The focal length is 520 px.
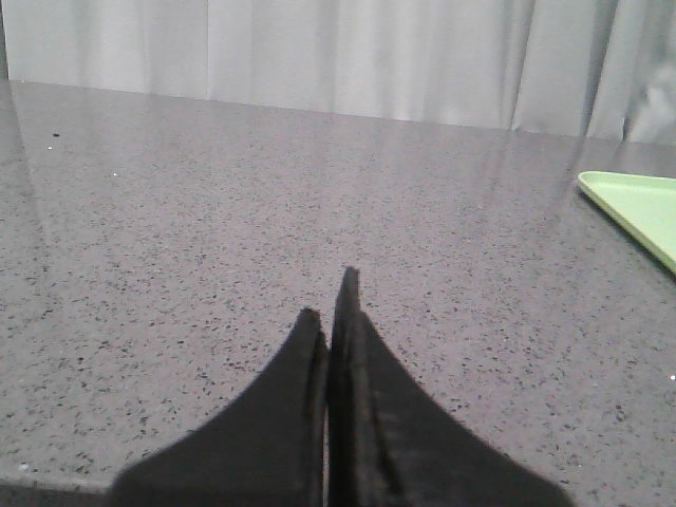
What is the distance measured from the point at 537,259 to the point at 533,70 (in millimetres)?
455

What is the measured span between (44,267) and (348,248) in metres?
0.182

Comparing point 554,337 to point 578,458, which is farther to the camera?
point 554,337

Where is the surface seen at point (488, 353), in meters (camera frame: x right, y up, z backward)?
(0.074, -0.061, -0.258)

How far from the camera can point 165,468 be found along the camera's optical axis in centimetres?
5.6

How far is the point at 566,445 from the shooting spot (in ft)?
0.683

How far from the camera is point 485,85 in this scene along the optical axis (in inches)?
29.15

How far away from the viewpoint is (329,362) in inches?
4.47

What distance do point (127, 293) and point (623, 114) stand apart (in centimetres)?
73.3

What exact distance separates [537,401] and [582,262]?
0.168m

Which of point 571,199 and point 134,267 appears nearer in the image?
point 134,267

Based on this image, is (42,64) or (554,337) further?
(42,64)

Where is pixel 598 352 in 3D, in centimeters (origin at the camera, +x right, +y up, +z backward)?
(13.3, -6.3, -26.8)

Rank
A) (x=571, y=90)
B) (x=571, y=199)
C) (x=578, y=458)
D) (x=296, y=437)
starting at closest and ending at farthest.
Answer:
(x=296, y=437) < (x=578, y=458) < (x=571, y=199) < (x=571, y=90)

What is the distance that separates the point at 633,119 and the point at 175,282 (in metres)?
0.723

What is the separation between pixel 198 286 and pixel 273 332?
0.196 feet

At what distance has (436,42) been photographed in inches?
28.35

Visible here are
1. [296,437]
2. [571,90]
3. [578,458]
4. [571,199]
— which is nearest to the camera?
[296,437]

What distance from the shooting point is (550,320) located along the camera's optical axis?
0.291 m

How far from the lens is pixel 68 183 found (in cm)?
41.5

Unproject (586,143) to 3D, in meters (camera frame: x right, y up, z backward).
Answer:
(0.345, 0.121, -0.727)

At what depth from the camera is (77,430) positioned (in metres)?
0.194

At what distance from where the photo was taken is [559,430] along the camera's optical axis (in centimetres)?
21.5
